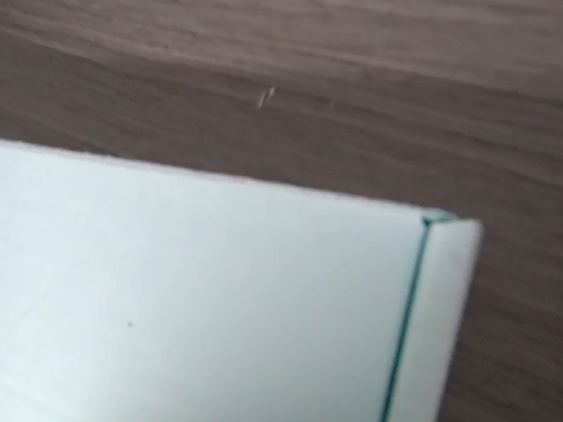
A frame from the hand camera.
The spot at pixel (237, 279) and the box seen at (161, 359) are 0.8 in apart.
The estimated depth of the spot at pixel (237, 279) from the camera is 3.2 in.
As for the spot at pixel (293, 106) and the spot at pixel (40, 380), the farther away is the spot at pixel (293, 106).
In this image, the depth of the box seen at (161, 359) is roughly 3.3 in.
